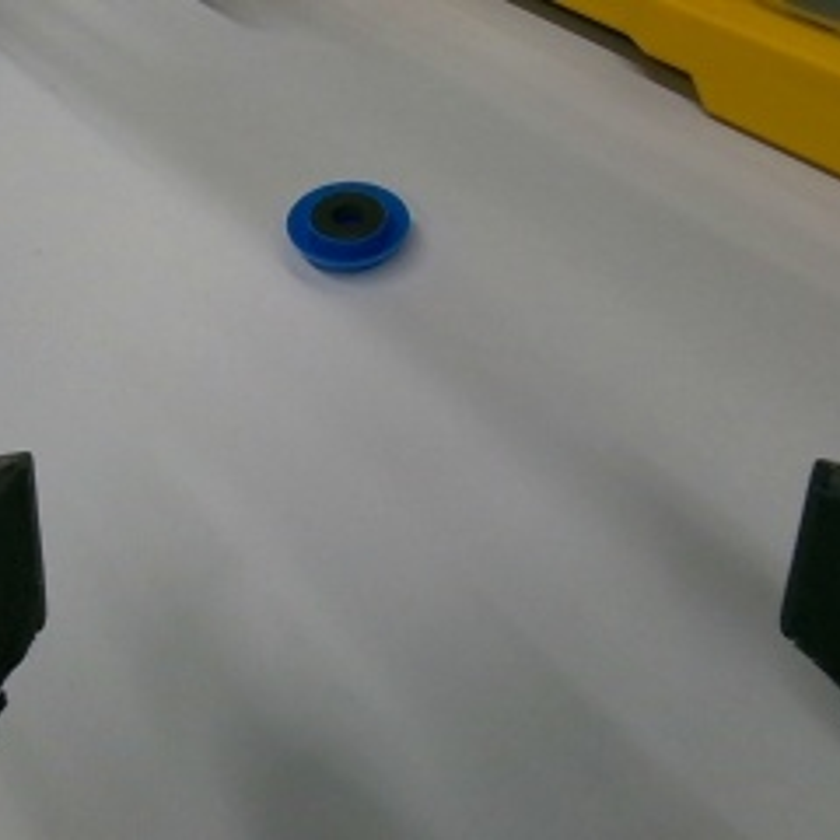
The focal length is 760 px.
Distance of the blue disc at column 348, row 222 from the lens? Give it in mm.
Around 183 millimetres.
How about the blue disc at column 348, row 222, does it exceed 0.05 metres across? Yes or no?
No
